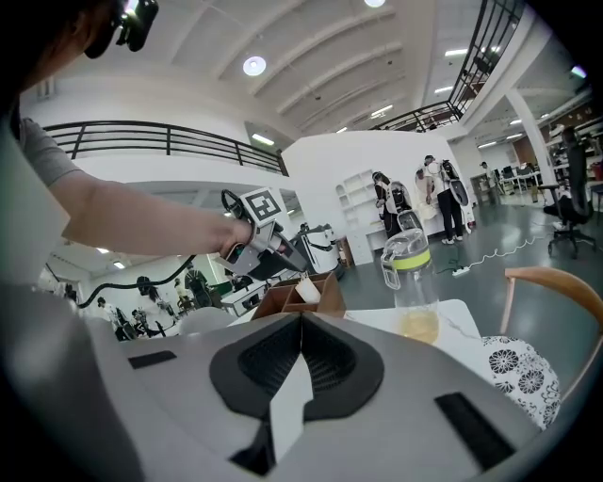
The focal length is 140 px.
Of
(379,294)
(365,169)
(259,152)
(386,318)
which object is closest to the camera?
(386,318)

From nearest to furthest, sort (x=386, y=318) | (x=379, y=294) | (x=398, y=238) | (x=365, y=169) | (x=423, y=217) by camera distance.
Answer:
(x=398, y=238)
(x=386, y=318)
(x=379, y=294)
(x=423, y=217)
(x=365, y=169)

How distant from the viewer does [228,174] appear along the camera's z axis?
2219mm

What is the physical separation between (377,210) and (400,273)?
3.164 meters

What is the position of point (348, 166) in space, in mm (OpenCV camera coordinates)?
(1033, -1756, 2921)

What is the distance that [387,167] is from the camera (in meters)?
2.525

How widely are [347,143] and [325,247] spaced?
2.473m

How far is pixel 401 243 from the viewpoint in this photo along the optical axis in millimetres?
157

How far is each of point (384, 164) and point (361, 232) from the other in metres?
1.570

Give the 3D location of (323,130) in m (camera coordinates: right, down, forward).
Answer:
(1.060, -5.715, 6.046)

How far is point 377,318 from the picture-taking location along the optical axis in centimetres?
26.6

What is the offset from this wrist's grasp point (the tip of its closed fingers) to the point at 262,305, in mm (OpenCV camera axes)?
(-98, 110, 242)

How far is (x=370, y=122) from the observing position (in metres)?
5.461

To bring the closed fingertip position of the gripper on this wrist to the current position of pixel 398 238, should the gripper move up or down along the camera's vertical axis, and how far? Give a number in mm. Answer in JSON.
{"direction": "up", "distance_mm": 59}

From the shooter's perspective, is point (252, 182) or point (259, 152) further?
point (259, 152)

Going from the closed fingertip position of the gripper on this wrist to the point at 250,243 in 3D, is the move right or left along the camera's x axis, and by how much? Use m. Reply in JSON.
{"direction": "left", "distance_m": 0.080}

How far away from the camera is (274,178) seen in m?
3.210

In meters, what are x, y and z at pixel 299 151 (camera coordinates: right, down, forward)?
(-0.095, -2.518, 3.482)

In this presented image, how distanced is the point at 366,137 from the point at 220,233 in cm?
366.4

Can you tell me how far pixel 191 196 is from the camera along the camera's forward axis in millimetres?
2355

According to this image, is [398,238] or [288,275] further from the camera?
[288,275]

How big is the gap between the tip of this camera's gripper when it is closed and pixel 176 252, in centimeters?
22.1

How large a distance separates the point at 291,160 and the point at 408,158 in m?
2.918

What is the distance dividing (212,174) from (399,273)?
105.77 inches

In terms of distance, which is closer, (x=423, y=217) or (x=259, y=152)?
(x=423, y=217)

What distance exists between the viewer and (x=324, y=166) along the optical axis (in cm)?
320.5

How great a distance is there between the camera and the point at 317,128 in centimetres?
583.1
